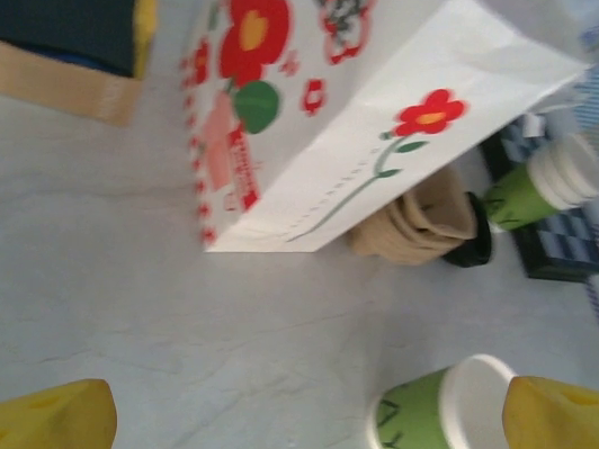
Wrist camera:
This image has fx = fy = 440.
Input: How far off is the spot at pixel (562, 168) from whoever took this picture? (Unit: mm) No need to be exact. Leave out the unit.
Output: 521
Input: Are the camera and the upright paper bag at (377, 132) more than 100 mm apart?
Output: Yes
Input: I want the one farther from the camera, the spot at pixel (485, 234) or the lidless cup at (446, 424).
Output: spot at pixel (485, 234)
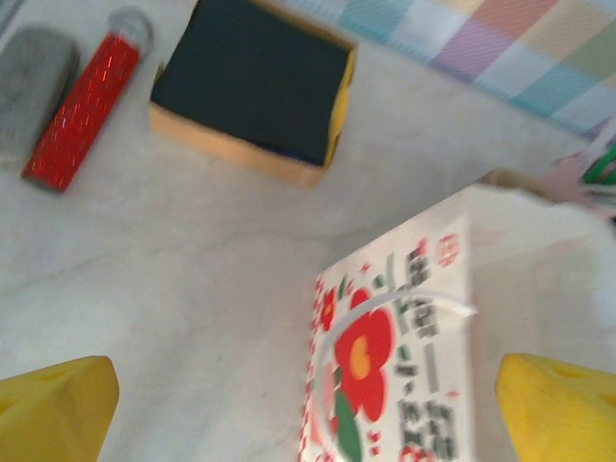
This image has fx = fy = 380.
Input: How far off is the spot at pixel (558, 354) from whoever took this picture? (Unit: mm) No need to be exact. Leave out the unit.
Output: 238
Input: Are the camera and the red glittery tube at (87, 96) more than 200 mm apart?
Output: Yes
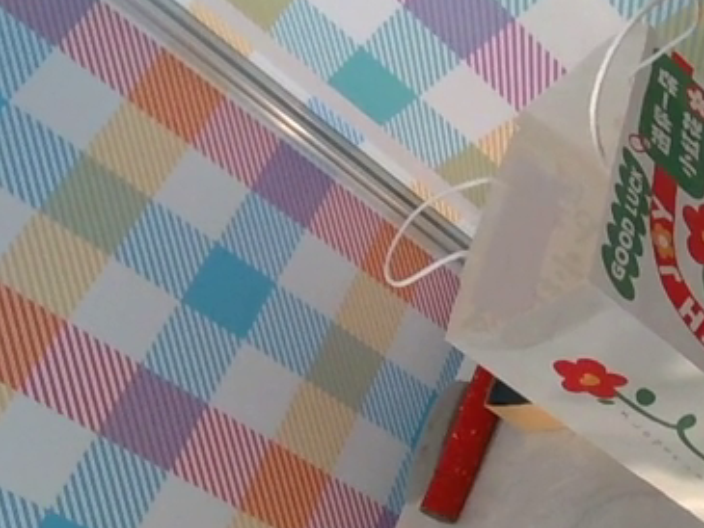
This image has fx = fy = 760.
Input: How far off is the bag at (677, 309) from whoever took this picture? (Unit: mm) No need to be exact. Leave out the unit.
Output: 360
Input: Are the camera and the spot at pixel (471, 170) more than 2000 mm apart?
Output: No
